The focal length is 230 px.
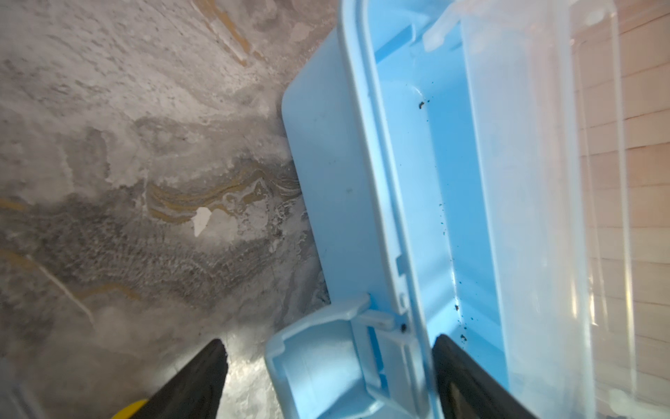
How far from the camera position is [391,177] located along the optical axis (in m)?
0.074

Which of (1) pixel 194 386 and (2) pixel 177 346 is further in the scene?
(2) pixel 177 346

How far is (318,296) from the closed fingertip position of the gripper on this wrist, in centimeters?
5.3

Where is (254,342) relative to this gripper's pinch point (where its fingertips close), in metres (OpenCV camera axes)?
(-0.038, 0.012, 0.030)

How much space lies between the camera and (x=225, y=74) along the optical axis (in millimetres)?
118

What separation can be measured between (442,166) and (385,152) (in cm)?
14.0

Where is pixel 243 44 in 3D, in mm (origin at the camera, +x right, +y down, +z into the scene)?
(-45, -84, 123)

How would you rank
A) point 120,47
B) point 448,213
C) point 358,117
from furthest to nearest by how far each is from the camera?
1. point 448,213
2. point 120,47
3. point 358,117

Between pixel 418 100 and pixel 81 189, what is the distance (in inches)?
7.77

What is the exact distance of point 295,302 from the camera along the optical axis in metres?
0.138

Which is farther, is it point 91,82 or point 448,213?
point 448,213

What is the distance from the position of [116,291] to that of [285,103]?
10.9 cm

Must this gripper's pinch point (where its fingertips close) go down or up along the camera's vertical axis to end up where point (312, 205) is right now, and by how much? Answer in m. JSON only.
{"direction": "up", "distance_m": 0.056}

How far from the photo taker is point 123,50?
0.096 metres

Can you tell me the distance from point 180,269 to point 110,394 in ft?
0.161

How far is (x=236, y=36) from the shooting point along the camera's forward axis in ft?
0.396

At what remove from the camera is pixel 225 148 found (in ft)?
0.386

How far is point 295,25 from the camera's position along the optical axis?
5.52 inches

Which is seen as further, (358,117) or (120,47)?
(120,47)

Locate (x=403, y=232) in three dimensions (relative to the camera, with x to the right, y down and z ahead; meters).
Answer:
(0.024, 0.005, 0.077)

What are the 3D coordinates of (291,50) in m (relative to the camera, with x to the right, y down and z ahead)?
(-0.022, -0.091, 0.139)

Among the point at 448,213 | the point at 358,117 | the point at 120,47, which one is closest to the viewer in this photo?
the point at 358,117

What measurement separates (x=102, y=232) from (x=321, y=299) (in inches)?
4.34

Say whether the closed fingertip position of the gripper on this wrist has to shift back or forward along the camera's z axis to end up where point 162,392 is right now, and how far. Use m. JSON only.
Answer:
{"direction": "back", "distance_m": 0.026}

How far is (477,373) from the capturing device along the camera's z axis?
0.071 meters

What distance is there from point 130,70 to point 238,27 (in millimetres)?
55

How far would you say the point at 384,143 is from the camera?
0.073 meters
